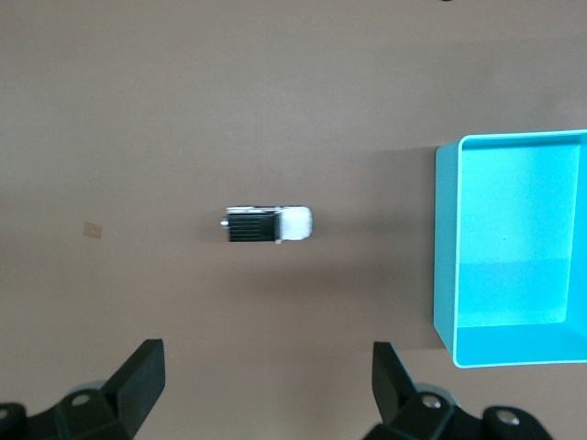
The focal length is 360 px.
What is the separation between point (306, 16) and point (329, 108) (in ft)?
0.442

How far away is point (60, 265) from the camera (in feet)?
1.909

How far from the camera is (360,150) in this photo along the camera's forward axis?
54.6cm

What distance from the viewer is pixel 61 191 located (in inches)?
22.10

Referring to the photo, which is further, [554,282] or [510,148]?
[554,282]

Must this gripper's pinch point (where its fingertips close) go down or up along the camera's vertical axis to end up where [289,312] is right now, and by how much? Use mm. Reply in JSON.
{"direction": "down", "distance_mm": 91}

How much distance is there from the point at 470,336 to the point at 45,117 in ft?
2.468

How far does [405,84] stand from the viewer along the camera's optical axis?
0.530m

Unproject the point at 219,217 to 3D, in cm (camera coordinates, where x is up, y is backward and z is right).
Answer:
(0.6, -56.6, -12.1)

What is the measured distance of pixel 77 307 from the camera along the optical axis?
0.594 meters

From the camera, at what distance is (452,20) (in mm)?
514

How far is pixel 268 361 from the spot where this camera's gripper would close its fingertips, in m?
0.480

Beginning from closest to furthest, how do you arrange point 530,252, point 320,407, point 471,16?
1. point 471,16
2. point 530,252
3. point 320,407

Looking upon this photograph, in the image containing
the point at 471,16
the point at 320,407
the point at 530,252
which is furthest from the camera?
the point at 320,407

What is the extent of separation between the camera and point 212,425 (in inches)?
24.77

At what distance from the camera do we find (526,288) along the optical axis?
1.898 ft

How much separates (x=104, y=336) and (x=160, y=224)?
226mm

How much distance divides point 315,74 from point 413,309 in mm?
406

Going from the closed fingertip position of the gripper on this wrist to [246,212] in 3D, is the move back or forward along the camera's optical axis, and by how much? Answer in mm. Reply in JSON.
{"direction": "forward", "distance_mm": 350}

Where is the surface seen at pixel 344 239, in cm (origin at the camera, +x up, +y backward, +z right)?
(-2.9, -57.0, 7.8)

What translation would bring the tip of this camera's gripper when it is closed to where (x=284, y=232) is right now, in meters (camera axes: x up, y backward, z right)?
(0.044, -0.358, -0.005)

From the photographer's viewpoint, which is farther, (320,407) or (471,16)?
(320,407)

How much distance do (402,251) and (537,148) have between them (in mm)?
258

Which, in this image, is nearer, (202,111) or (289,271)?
(202,111)

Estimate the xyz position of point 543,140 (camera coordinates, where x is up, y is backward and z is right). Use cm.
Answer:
(11.9, -51.9, 36.5)

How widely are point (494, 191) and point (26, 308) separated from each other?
31.27 inches

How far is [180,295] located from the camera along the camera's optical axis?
588mm
